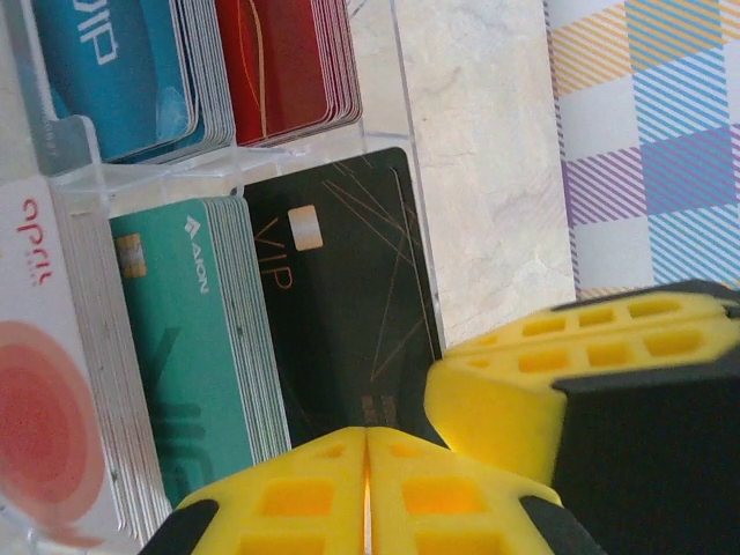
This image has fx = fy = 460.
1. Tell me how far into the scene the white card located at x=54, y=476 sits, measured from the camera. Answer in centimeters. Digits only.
11.8
